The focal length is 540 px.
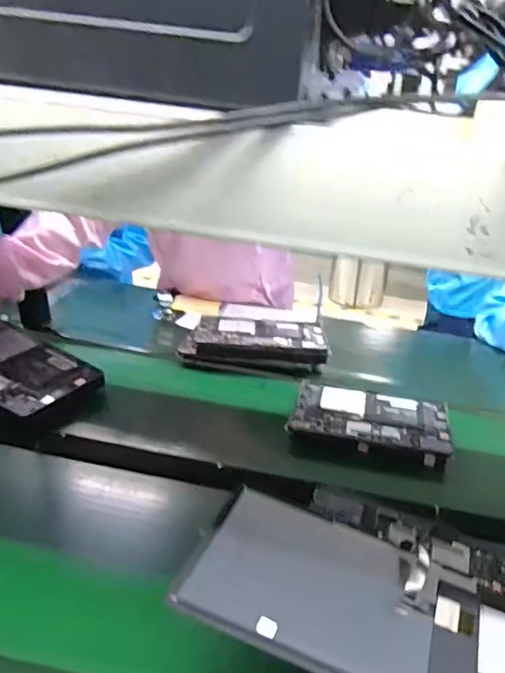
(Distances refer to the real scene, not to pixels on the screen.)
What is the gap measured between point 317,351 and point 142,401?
0.377 m

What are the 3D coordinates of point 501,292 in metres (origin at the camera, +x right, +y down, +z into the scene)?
(0.627, -0.103, 1.352)

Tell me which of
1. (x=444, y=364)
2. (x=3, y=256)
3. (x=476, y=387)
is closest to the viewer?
(x=3, y=256)

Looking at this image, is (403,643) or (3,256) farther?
(3,256)

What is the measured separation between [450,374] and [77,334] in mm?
1132

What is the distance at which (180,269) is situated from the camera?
1.312 meters

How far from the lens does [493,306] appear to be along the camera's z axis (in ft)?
4.399

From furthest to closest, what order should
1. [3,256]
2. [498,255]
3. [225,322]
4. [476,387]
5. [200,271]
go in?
[476,387] → [200,271] → [225,322] → [3,256] → [498,255]

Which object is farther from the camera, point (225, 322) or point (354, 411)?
point (225, 322)

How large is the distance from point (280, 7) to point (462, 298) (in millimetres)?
1654

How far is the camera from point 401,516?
530 millimetres

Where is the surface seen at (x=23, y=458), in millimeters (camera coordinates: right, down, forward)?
(-542, 299, 1303)

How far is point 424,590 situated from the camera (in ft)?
1.441

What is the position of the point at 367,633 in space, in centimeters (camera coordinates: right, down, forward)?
(9.4, 24.3, 40.3)

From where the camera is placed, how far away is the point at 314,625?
0.403 m

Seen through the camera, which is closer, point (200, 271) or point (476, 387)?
point (200, 271)

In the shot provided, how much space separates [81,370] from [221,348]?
0.835ft

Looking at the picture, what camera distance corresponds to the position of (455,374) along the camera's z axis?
164.0cm

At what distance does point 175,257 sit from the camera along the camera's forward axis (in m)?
1.287

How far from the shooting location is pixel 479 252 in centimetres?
24.0

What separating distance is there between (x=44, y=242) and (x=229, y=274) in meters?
0.448

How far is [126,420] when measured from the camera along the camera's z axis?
111.9 cm

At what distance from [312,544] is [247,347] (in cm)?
58.1
